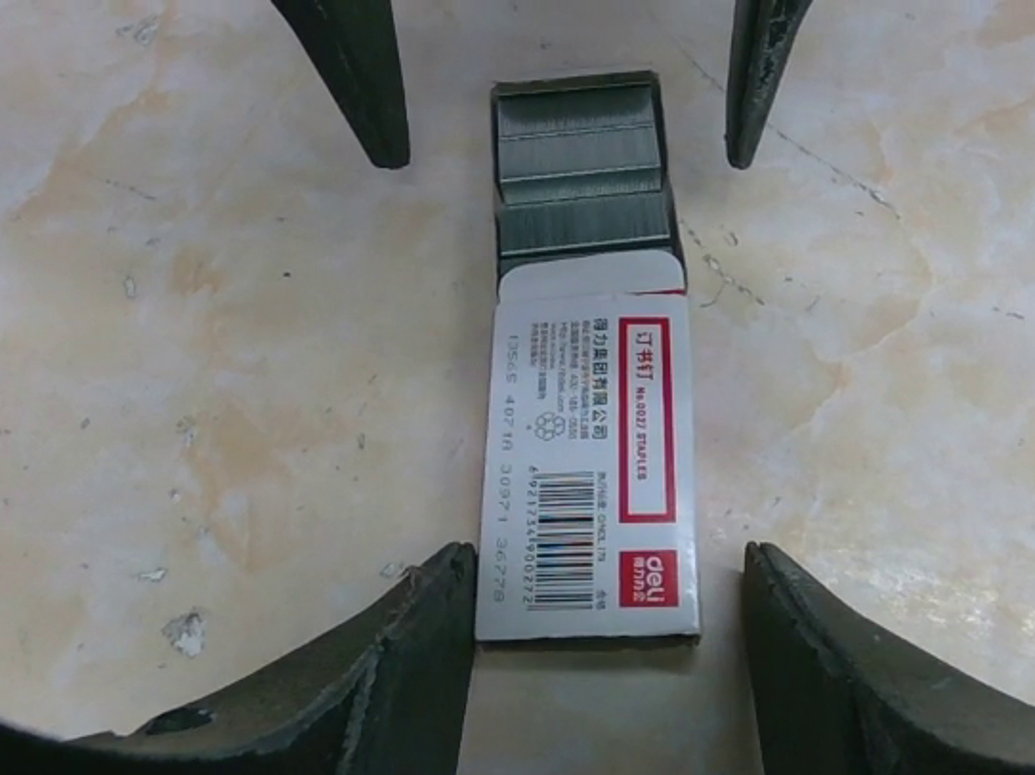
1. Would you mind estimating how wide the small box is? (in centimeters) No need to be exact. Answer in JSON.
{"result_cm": 4}
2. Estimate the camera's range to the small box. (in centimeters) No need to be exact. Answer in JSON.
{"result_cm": 15}
